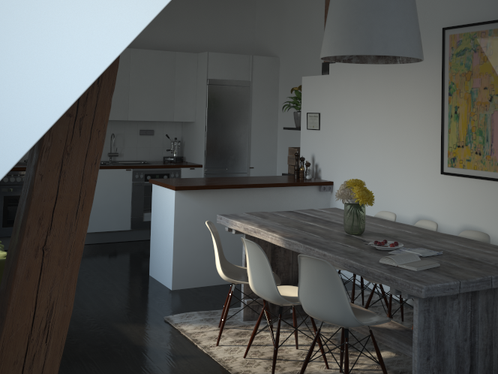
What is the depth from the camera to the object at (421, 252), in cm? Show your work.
Edge pixels: (402, 248), (441, 254)
True size across the view ≈ 22.8 cm
Size in the image = √((441 - 402)² + (254 - 248)²) = 39 px
Focal length ≈ 670 px
Depth = focal length · true size / size in the image = 670 · 22.8 / 39 = 391.7 cm
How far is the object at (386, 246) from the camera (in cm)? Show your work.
Edge pixels: (368, 244), (403, 244)
True size across the view ≈ 21.3 cm
Size in the image = 403 - 368 = 35 px
Depth = focal length · true size / size in the image = 670 · 21.3 / 35 = 407.7 cm
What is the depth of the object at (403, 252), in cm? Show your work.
Edge pixels: (388, 251), (421, 253)
True size across the view ≈ 18.9 cm
Size in the image = √((421 - 388)² + (253 - 251)²) = 33 px
Depth = focal length · true size / size in the image = 670 · 18.9 / 33 = 383.7 cm
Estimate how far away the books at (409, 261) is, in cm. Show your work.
Edge pixels: (379, 261), (439, 265)
True size across the view ≈ 32.1 cm
Size in the image = √((439 - 379)² + (265 - 261)²) = 60 px
Depth = focal length · true size / size in the image = 670 · 32.1 / 60 = 358.4 cm
